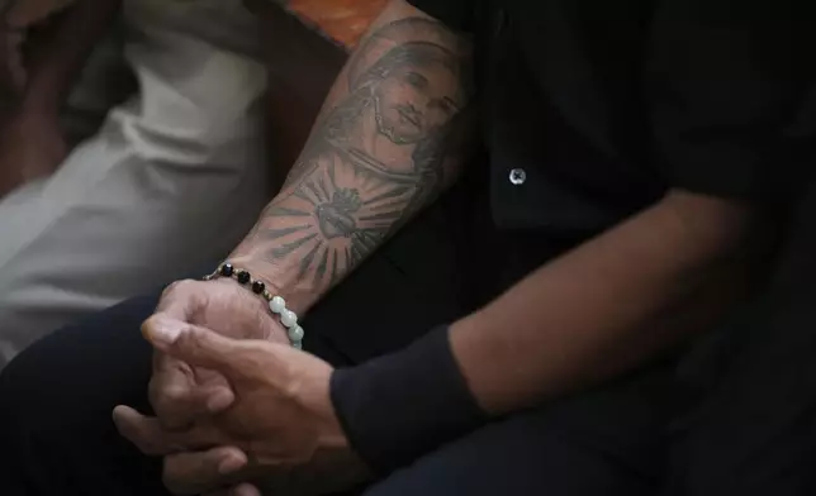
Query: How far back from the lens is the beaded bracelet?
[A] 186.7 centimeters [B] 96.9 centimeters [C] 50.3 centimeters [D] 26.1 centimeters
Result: [B] 96.9 centimeters
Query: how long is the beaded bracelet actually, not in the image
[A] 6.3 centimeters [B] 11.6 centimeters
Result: [A] 6.3 centimeters
